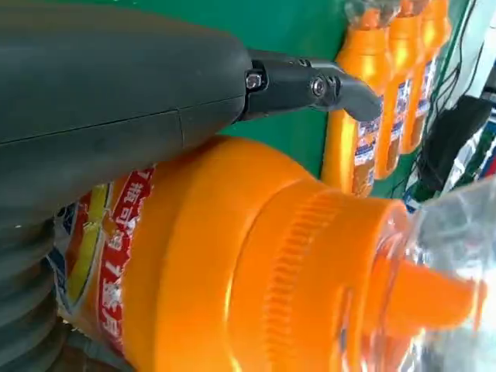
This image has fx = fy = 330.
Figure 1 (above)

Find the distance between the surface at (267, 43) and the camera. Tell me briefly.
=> The surface at (267, 43) sits 34.6 centimeters from the camera.
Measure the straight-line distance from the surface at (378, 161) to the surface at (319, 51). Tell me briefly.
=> The straight-line distance between the surface at (378, 161) and the surface at (319, 51) is 21.8 centimeters.
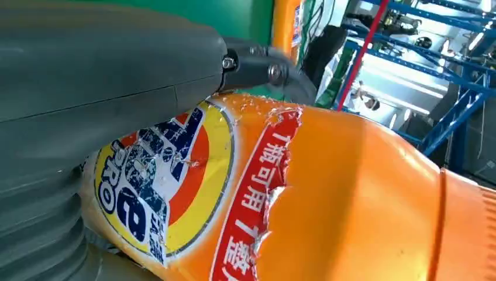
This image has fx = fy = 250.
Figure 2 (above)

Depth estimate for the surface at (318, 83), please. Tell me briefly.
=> The surface at (318, 83) has a depth from the camera of 111.4 centimeters.
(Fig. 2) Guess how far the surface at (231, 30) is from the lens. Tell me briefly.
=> The estimated depth of the surface at (231, 30) from the camera is 50.4 centimeters.
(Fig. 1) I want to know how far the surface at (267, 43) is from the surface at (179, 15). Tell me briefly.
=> The Euclidean distance from the surface at (267, 43) to the surface at (179, 15) measures 10.7 centimeters.
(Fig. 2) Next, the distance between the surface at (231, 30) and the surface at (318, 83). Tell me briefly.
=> The 3D distance between the surface at (231, 30) and the surface at (318, 83) comes to 69.8 centimeters.
